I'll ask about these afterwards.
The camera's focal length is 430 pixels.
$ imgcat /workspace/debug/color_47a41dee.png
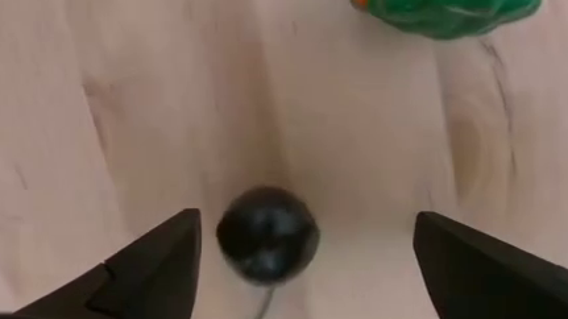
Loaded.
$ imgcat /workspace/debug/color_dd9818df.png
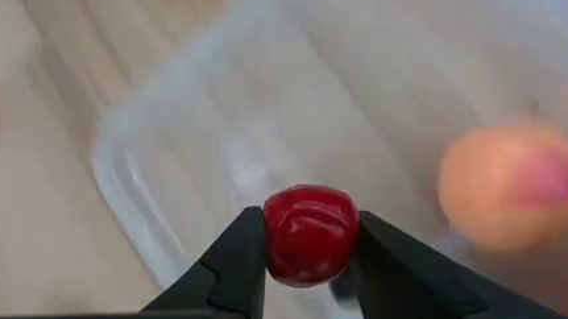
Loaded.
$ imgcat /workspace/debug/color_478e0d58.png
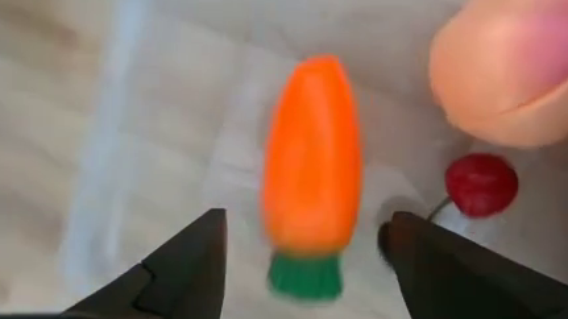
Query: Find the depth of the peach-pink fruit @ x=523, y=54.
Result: Around 13.1 centimeters
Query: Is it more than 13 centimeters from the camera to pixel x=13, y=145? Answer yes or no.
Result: Yes
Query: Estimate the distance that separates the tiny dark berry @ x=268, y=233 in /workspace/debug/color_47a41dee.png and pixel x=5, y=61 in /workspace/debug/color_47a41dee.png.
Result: Around 9.1 centimeters
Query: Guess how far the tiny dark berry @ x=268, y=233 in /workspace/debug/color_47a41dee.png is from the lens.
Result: Around 10.4 centimeters
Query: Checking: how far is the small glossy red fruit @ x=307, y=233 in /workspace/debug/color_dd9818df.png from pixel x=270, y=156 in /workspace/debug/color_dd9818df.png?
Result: Around 13.2 centimeters
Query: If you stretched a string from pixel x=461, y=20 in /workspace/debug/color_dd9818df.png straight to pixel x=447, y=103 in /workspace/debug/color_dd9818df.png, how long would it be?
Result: Around 4.3 centimeters
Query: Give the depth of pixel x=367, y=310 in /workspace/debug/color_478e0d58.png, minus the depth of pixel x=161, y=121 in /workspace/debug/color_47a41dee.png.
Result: 9.2 centimeters
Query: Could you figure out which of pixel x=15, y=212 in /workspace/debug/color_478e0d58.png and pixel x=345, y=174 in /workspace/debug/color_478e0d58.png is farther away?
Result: Pixel x=15, y=212 in /workspace/debug/color_478e0d58.png
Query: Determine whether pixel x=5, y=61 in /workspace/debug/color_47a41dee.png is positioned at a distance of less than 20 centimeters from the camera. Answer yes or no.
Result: Yes
